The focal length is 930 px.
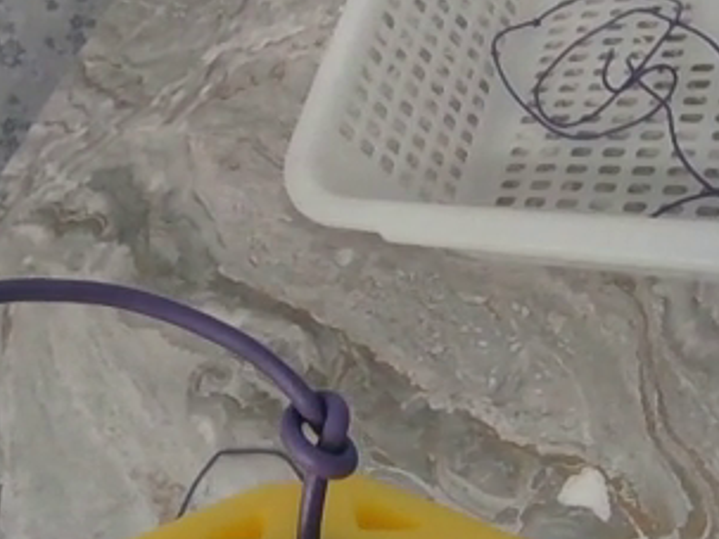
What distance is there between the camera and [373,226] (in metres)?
0.358

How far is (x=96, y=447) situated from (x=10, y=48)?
1.353ft

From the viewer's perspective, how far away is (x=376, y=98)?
42.3cm

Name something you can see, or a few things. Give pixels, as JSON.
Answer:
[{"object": "thin purple-grey strand", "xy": [77, 295]}]

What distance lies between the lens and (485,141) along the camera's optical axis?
1.540ft

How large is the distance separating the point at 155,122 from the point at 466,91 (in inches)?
10.56

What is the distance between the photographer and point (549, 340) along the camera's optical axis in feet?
1.374

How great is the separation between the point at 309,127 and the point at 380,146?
0.130 ft

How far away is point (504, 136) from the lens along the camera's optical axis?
1.547ft

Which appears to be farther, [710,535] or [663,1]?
[663,1]

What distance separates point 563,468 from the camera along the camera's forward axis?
15.36 inches

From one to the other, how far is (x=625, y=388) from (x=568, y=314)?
4.3 cm

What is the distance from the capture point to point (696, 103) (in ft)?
1.411

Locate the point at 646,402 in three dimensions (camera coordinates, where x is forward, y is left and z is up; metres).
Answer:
(0.386, -0.114, -0.052)

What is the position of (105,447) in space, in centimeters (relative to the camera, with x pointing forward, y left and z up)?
(52.1, 14.2, -9.9)

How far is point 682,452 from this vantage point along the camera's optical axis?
0.371 m

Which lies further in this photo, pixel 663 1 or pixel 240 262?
pixel 240 262

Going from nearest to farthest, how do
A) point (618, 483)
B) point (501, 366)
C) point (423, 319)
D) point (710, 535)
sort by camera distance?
point (710, 535) → point (618, 483) → point (501, 366) → point (423, 319)
